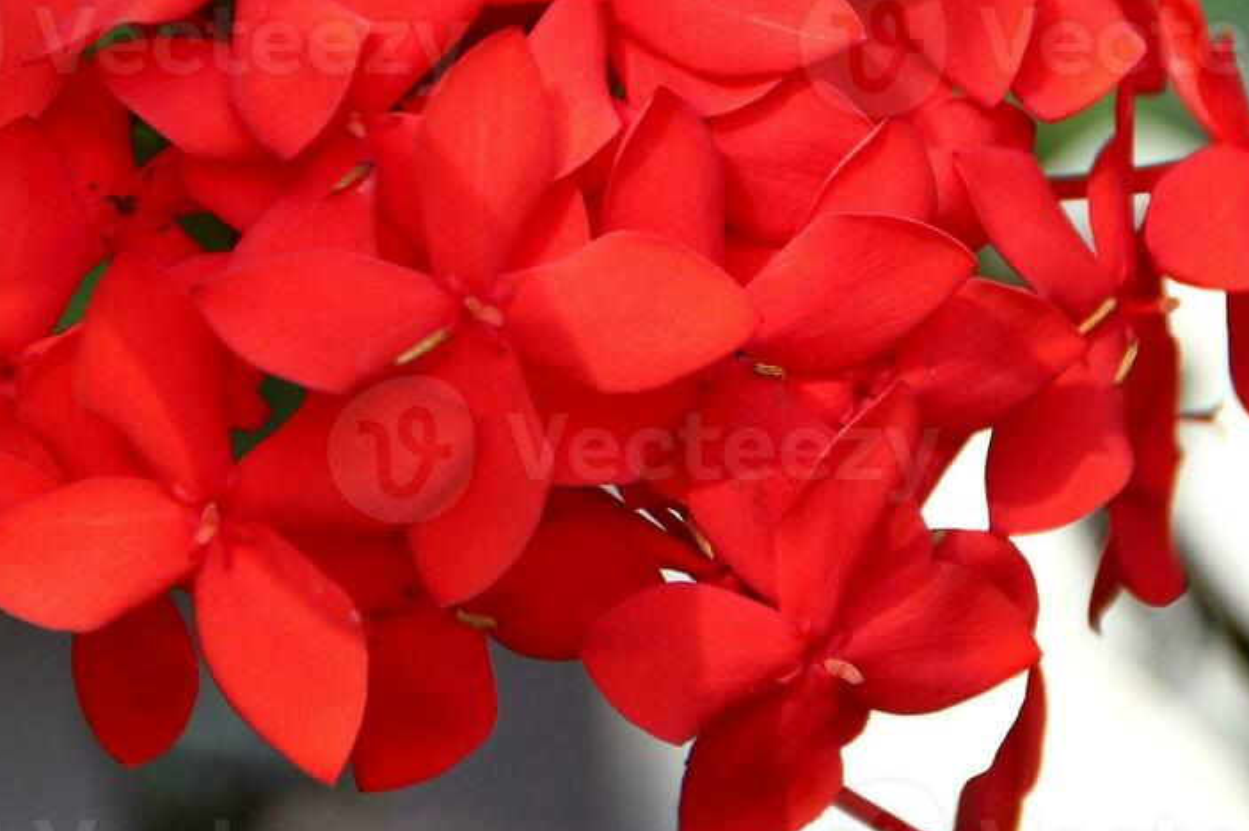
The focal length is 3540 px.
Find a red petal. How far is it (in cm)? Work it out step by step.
Position in the image: (491, 480)
Edges: (464, 601), (494, 345)
Span in pixels = sqrt((494 - 464)^2 + (601 - 345)^2) = 258 px
Actual span: about 1.6 cm
Depth = focal length * actual span / span in pixels = 3540 * 1.6 / 258 = 22.0 cm
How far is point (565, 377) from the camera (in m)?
0.228
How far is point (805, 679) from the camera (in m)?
0.230
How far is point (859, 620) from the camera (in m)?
0.231
